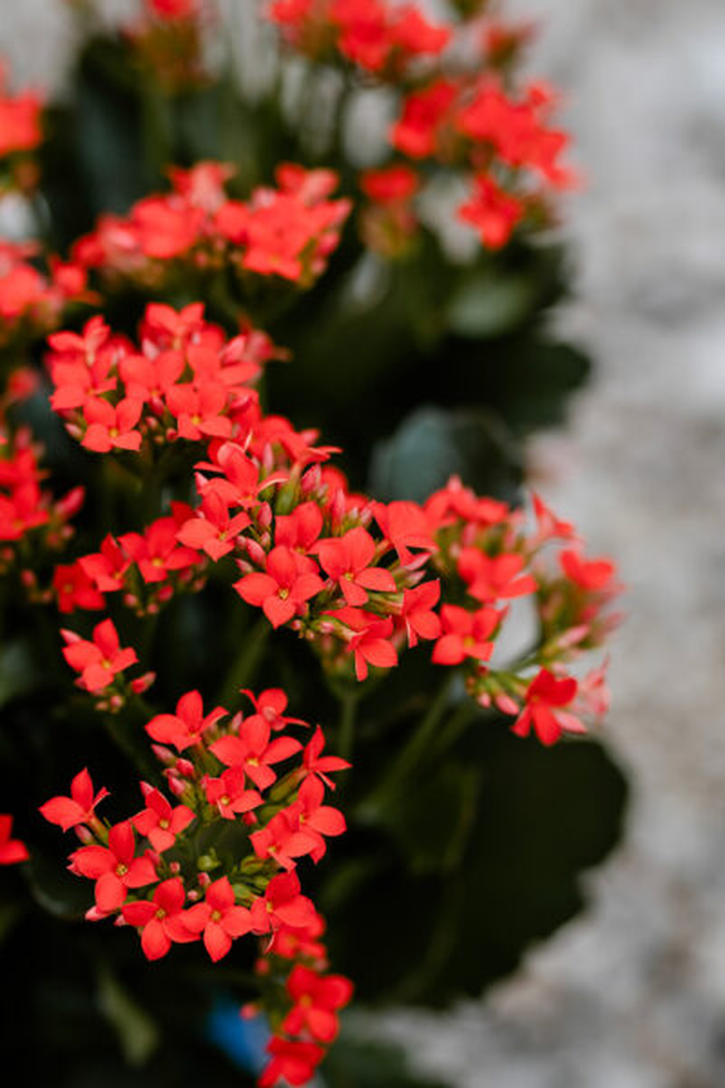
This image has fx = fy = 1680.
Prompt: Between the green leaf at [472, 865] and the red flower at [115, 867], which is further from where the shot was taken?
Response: The green leaf

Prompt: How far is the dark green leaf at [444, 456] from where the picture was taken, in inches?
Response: 13.0 in

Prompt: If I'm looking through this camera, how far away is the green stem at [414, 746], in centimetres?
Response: 29.6 cm

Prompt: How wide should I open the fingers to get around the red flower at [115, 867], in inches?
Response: 0.5 in

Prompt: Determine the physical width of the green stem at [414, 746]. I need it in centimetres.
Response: 0.3 cm

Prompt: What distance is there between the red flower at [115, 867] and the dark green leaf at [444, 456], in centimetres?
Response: 11.9 cm

